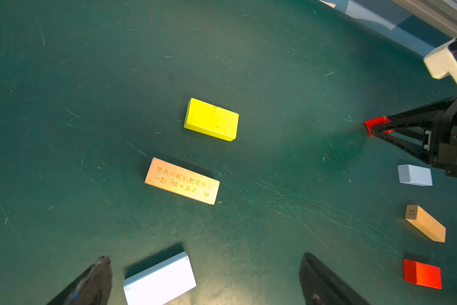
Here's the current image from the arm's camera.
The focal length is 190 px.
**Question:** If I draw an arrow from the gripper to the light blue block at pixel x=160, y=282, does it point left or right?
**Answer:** Left

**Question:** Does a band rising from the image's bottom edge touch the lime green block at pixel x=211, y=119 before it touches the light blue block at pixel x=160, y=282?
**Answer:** No

